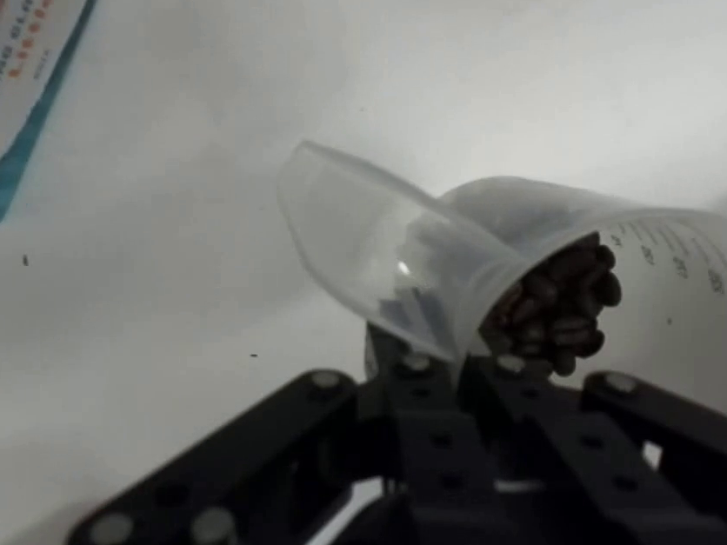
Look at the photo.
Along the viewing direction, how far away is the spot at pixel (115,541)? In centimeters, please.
7.9 centimeters.

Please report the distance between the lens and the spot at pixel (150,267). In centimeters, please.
32.7 centimeters or so.

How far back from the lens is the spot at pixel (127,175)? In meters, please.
About 0.319 meters.

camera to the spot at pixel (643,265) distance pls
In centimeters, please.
Looks like 21.3 centimeters.

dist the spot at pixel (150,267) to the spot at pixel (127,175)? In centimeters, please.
Around 4.9 centimeters.

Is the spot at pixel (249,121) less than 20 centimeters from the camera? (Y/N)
N.

